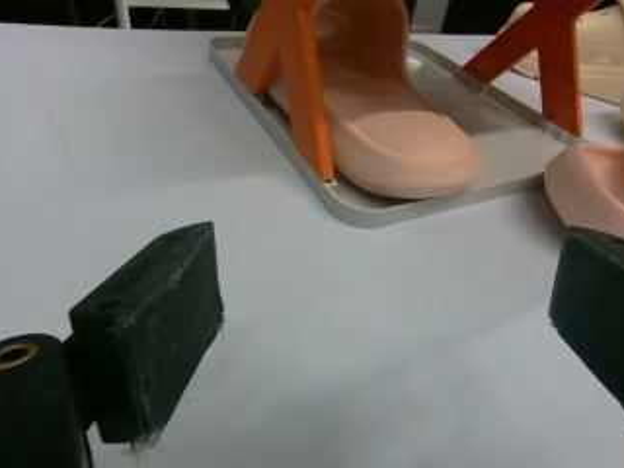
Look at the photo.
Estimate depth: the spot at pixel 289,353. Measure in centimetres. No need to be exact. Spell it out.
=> sixteen centimetres
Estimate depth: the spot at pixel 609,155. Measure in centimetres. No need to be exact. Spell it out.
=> twenty-six centimetres
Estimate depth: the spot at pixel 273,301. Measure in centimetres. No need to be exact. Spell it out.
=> eighteen centimetres
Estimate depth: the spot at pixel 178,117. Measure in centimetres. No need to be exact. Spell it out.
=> twenty-nine centimetres
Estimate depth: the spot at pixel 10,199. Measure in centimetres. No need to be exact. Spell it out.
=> twenty-one centimetres
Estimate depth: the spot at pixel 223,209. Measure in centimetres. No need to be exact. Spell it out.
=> twenty-two centimetres
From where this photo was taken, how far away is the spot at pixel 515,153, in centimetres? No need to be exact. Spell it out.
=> thirty-one centimetres
